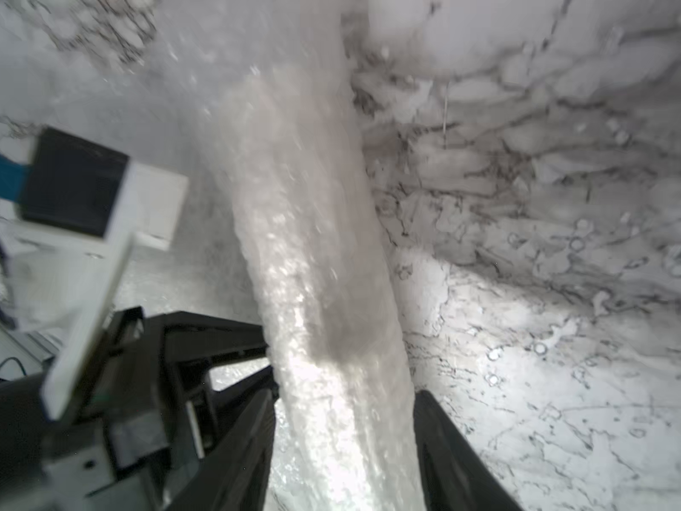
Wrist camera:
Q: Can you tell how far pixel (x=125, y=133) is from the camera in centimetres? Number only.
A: 22.4
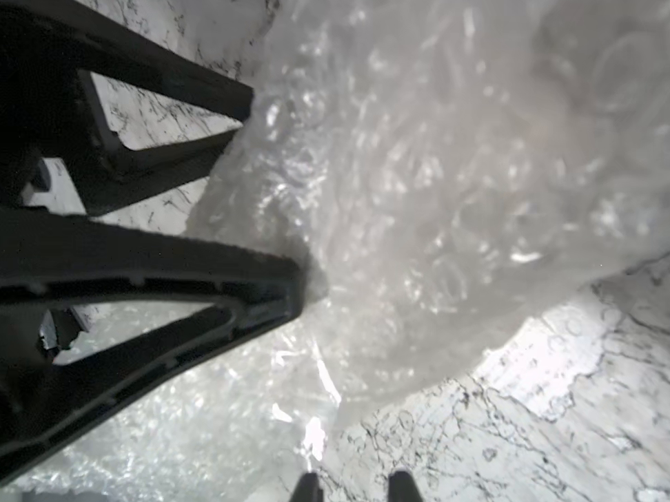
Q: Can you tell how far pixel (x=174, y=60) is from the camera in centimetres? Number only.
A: 13.7
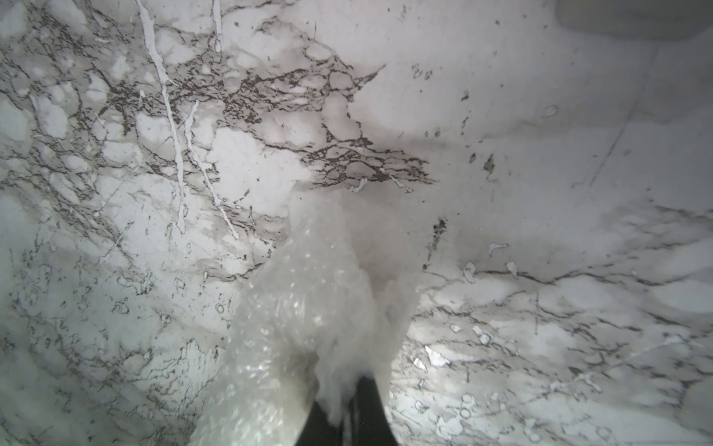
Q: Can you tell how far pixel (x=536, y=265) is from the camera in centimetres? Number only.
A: 11.7
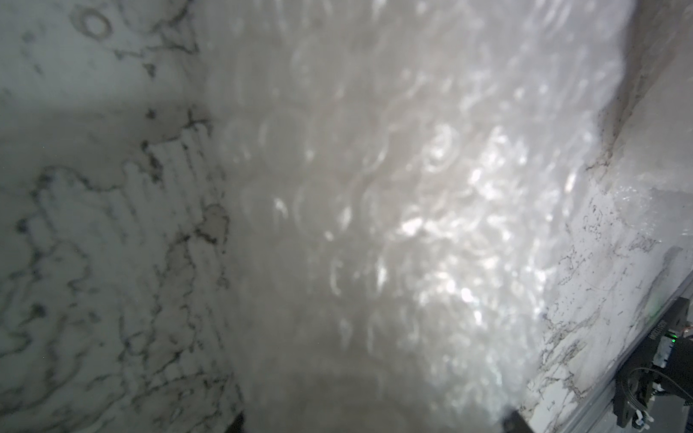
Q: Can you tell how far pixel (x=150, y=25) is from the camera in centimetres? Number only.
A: 6.6
